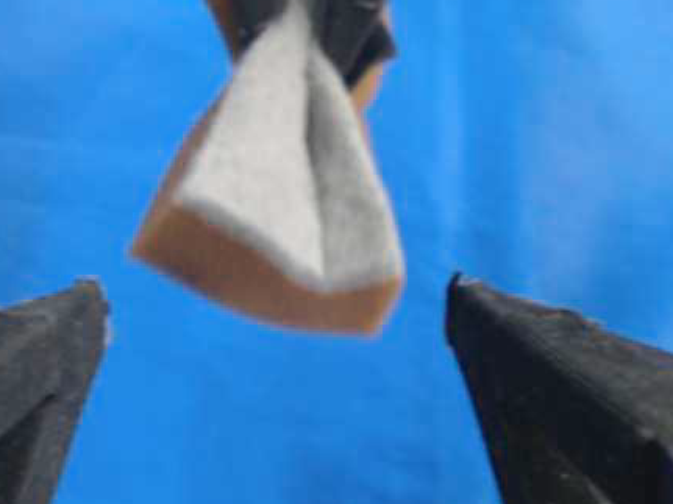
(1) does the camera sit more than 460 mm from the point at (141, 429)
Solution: no
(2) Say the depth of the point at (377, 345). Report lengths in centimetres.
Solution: approximately 35 cm
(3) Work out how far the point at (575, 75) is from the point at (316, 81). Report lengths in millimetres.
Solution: approximately 249 mm
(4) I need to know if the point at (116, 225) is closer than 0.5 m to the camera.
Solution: yes
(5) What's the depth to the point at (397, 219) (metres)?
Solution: approximately 0.38 m
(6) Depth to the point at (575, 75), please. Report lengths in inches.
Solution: approximately 17 in
